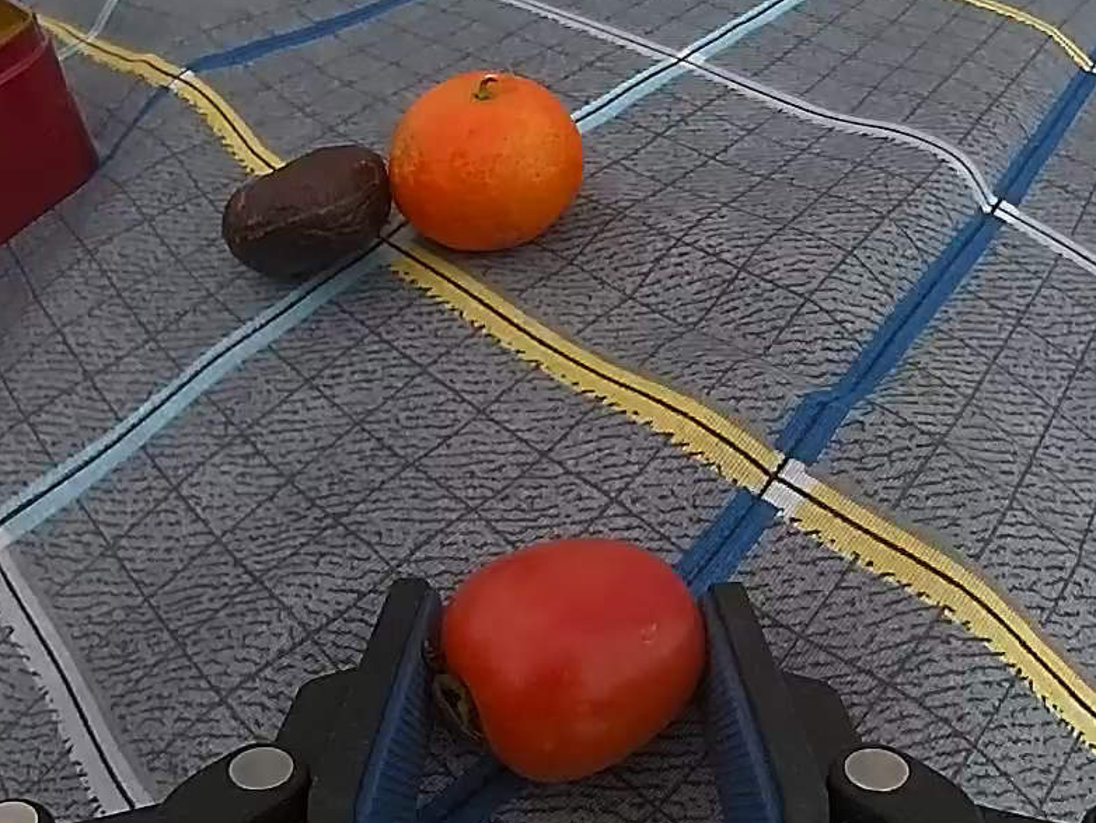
How about the red tomato-like fruit at x=578, y=647, does it exceed 10 millimetres across? Return JSON.
=> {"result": true}
between the dark fruit at x=290, y=223 and the red tomato-like fruit at x=578, y=647 which is further from camera
Return JSON.
=> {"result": "dark fruit"}
